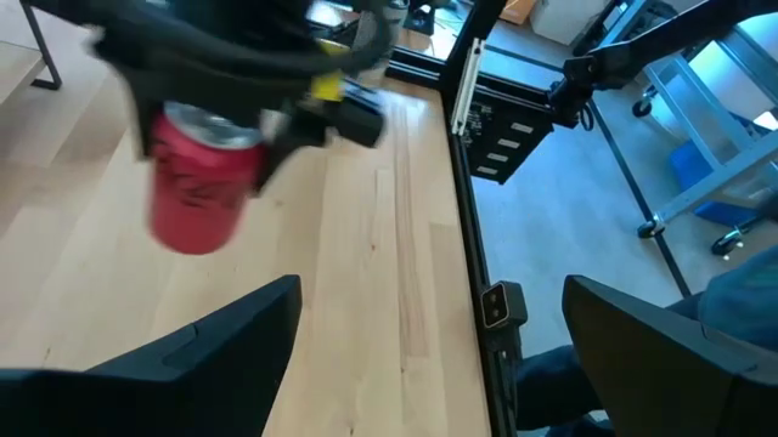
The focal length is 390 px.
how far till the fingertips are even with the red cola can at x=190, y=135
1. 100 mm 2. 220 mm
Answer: 1
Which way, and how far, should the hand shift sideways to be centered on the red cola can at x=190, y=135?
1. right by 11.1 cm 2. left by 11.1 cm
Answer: 2
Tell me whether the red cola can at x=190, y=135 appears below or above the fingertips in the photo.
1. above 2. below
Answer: 1
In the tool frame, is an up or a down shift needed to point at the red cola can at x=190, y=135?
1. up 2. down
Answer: 1
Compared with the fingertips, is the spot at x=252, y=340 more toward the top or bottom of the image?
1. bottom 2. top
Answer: 1
